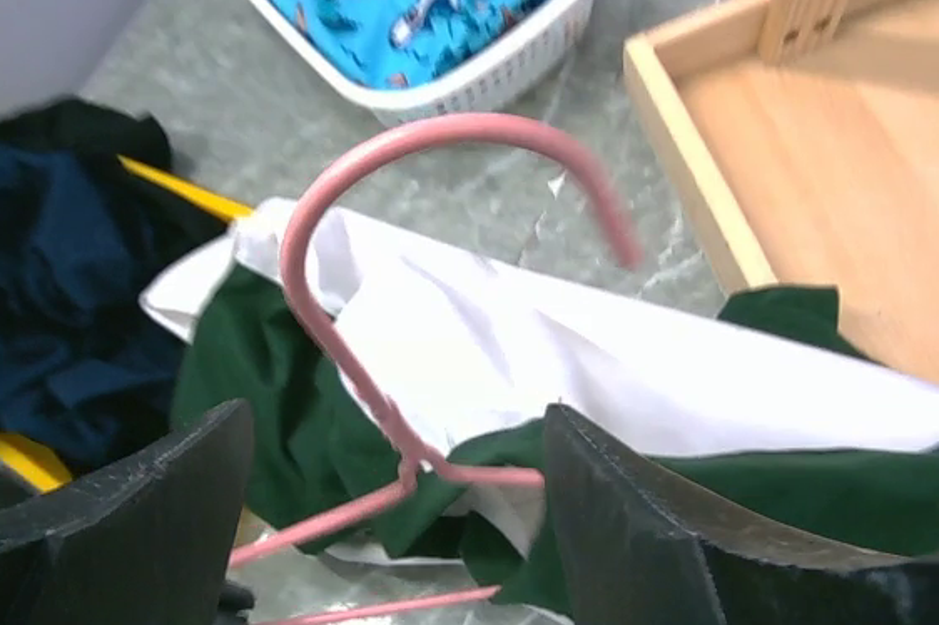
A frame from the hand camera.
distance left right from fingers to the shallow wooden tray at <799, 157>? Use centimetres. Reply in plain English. The lateral offset of the shallow wooden tray at <799, 157> from the gripper fingertips is 26.3 centimetres right.
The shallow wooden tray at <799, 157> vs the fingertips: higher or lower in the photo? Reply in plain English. The shallow wooden tray at <799, 157> is higher in the photo.
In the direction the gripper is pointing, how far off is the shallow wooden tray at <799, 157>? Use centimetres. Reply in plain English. To be level with the shallow wooden tray at <799, 157>, the gripper must still advance 29.9 centimetres.
